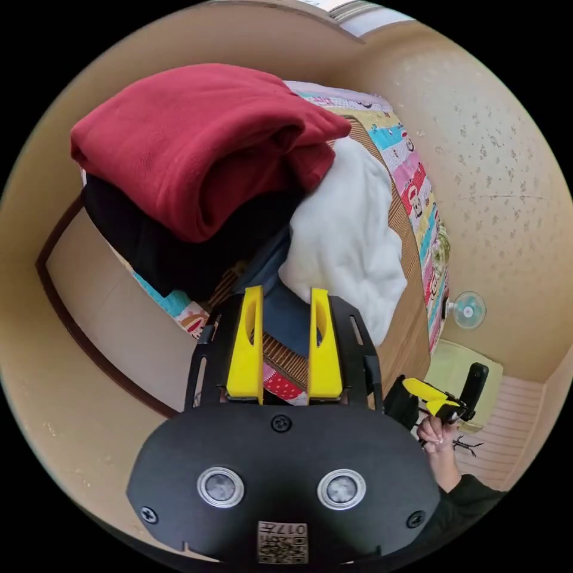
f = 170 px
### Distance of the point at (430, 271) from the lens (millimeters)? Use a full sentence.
From the viewpoint of this photo, the point at (430, 271) is 1070 millimetres away.

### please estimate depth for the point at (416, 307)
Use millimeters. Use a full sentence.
The camera is separated from the point at (416, 307) by 913 millimetres.

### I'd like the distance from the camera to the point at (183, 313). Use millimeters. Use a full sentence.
The distance from the camera to the point at (183, 313) is 298 millimetres.

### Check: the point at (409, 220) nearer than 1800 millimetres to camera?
Yes.

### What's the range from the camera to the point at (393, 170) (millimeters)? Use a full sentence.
Relative to the camera, the point at (393, 170) sits at a depth of 654 millimetres.

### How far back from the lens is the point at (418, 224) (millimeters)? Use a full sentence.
The z-distance from the camera to the point at (418, 224) is 849 millimetres.

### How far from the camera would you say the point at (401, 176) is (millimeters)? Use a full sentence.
The scene depth at the point at (401, 176) is 708 millimetres.

